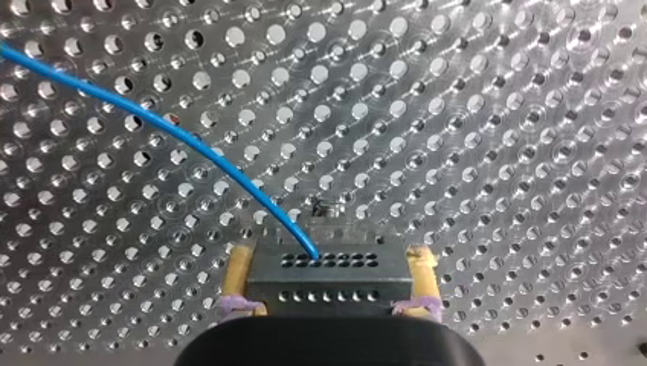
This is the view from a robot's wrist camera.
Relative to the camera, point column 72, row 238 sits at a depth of 0.272 m.
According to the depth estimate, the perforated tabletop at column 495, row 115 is 0.241 m from the camera.
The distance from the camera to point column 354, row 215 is 0.266 m.
